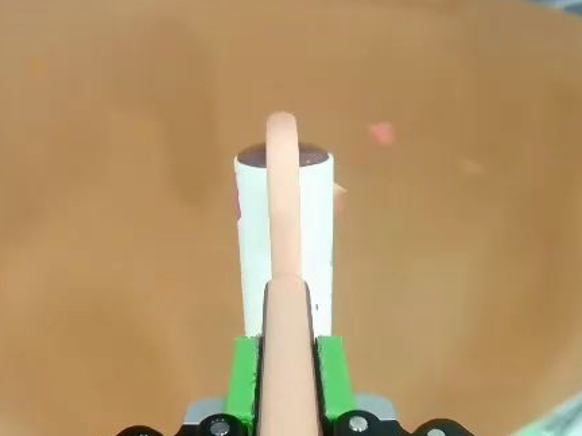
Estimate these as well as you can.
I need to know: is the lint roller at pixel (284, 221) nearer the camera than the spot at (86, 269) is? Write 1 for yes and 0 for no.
1

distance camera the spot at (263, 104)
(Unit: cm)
41.5 centimetres

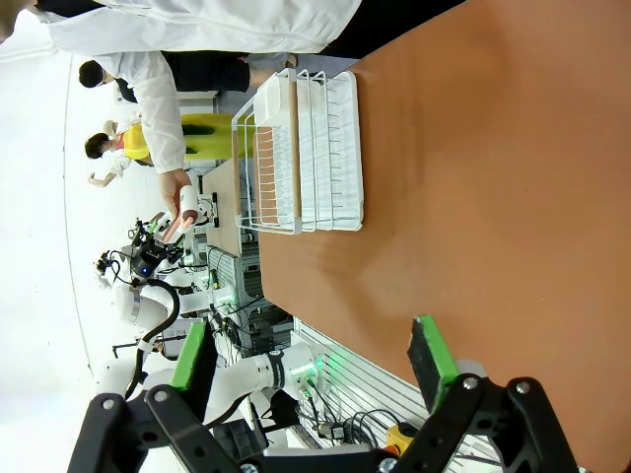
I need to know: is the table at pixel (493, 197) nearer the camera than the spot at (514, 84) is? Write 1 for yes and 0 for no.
0

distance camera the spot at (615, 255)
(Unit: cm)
26.9 centimetres

